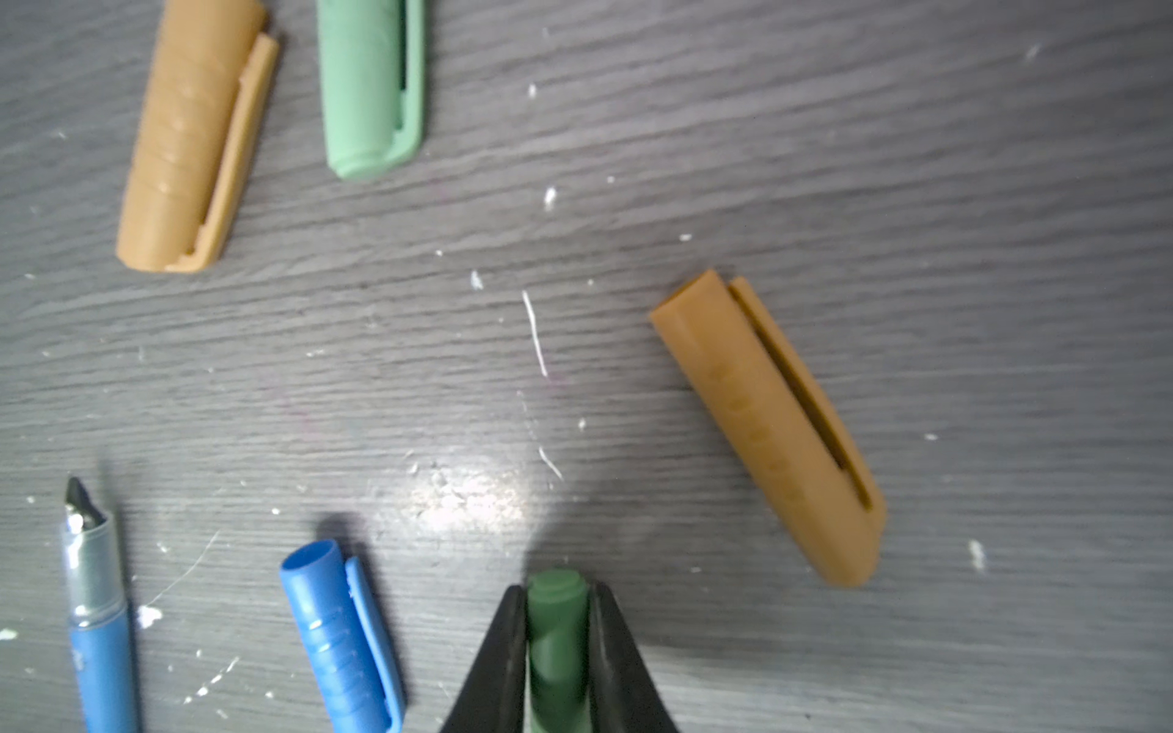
If a box is put right beside the blue cap @ (336, 612) on its left-hand side in the picture, is it horizontally closer to the tan cap @ (755, 385) than the blue cap @ (336, 612) is?
A. no B. yes
=> A
If the blue cap @ (336, 612) is tapped gently on its right side as the camera sees it, so it shifts a bit, are the tan cap @ (755, 385) and the blue cap @ (336, 612) closer together or further apart afterwards?
A. further apart B. closer together
=> A
For the tan cap @ (755, 385) and the blue cap @ (336, 612) to be equally far from the camera by moving only the tan cap @ (755, 385), should the tan cap @ (755, 385) go away from the camera or toward the camera?
A. away from the camera B. toward the camera
=> A
